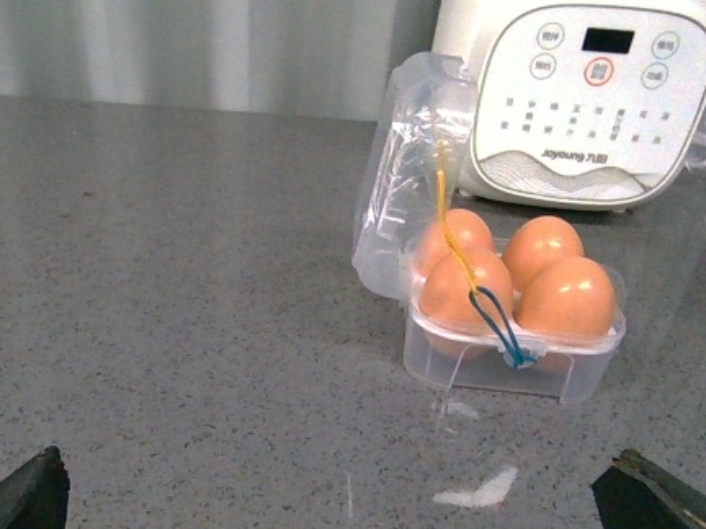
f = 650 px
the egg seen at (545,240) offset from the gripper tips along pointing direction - 236mm.
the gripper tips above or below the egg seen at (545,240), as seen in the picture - Below.
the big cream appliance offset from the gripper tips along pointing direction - 399mm.
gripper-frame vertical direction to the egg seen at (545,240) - Down.
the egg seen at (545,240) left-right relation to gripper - Right.
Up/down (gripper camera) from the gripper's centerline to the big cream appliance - Up.
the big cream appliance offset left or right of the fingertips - Right by 206mm.
